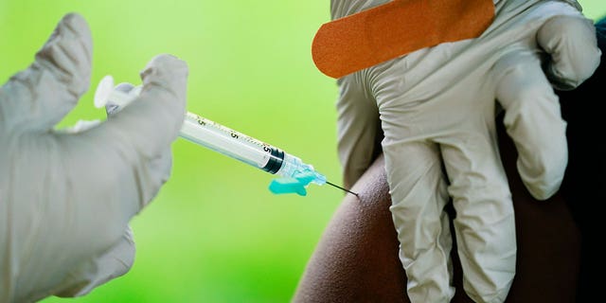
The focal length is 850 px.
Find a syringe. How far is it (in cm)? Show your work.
Pixel: (229, 144)
Edges: (97, 87), (356, 195)
Apparent size = √((356 - 97)² + (195 - 87)²) = 281 px
Real size ≈ 11.0 cm
Distance = focal length × real size / apparent size = 850 × 11.0 / 281 = 33.3 cm
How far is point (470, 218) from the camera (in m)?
0.288
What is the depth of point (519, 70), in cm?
28.0
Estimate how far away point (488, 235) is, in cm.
28.3
